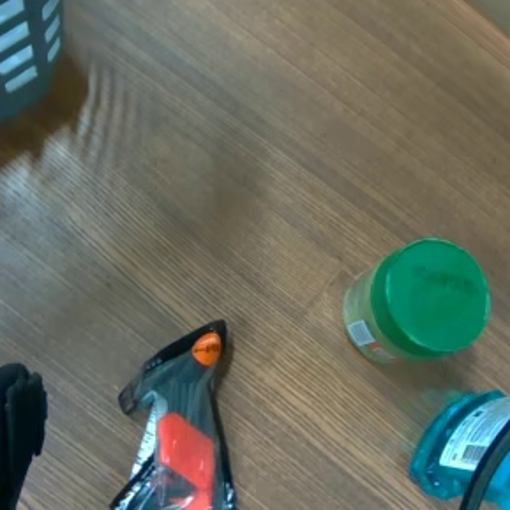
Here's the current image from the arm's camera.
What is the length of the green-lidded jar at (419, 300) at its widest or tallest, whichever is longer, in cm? 9.4cm
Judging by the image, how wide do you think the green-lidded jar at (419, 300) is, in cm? 6.1cm
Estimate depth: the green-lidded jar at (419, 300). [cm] 32.1cm
